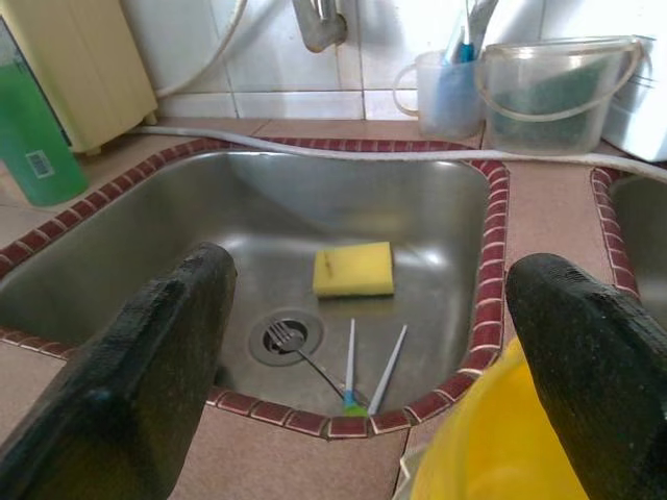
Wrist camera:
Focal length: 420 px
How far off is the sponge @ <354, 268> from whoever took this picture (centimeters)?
Maybe 50.5 cm.
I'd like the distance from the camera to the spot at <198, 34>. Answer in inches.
21.7 in or so.
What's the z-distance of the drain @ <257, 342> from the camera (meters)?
The drain @ <257, 342> sits about 0.475 m away.
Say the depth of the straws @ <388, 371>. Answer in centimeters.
Approximately 41.0 cm.
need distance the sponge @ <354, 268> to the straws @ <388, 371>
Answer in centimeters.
Just about 13.8 cm.
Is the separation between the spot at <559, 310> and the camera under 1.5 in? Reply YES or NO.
NO
